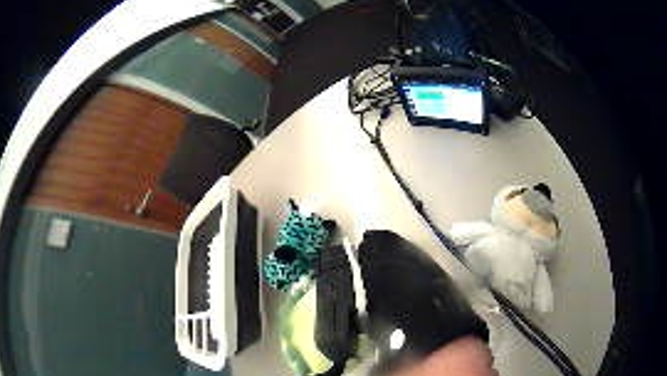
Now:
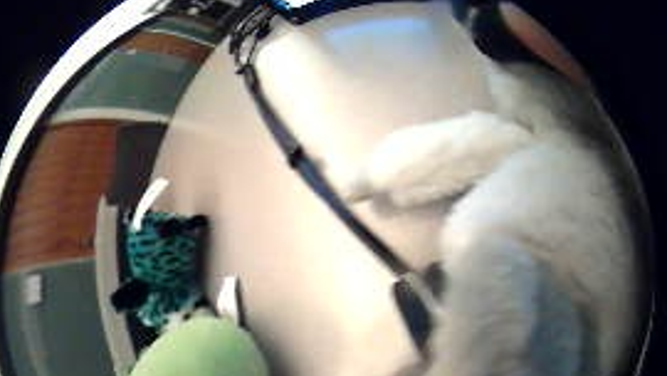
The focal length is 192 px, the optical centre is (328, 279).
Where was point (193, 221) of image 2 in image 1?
[328, 222]
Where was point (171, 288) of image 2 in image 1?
[308, 260]
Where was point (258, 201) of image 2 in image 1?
[385, 224]
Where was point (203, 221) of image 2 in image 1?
[333, 223]
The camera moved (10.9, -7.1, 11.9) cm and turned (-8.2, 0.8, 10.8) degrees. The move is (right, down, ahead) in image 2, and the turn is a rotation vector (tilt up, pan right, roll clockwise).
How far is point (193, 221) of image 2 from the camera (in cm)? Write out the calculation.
In image 1: (328, 222)
Lens distortion: too large to triangulate
Depth ≈ 16.0 cm
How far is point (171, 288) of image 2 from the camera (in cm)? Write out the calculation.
In image 1: (308, 260)
Lens distortion: too large to triangulate
Depth ≈ 15.6 cm
